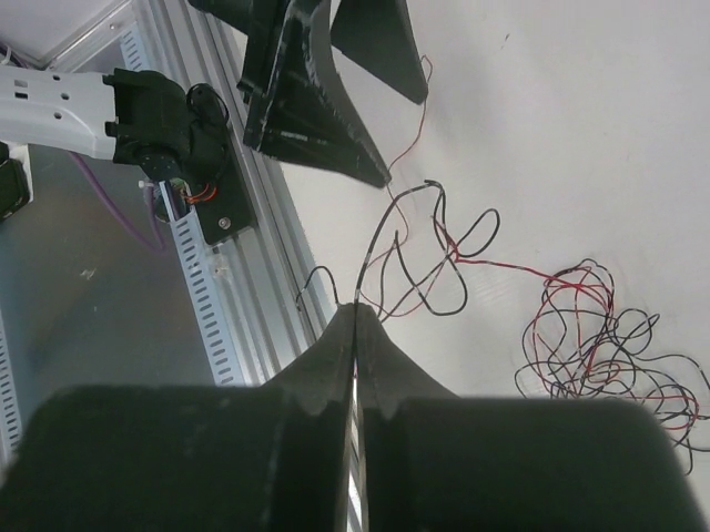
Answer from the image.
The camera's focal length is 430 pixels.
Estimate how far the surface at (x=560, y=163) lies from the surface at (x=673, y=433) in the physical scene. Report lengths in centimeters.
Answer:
25.3 cm
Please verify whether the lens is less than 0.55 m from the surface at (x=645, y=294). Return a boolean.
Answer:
true
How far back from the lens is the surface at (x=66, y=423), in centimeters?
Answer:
3.1 cm
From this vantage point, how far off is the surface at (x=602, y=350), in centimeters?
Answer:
37.5 cm
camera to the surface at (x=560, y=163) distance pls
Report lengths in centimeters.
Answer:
39.8 cm
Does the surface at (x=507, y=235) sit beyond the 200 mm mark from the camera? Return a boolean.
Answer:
true
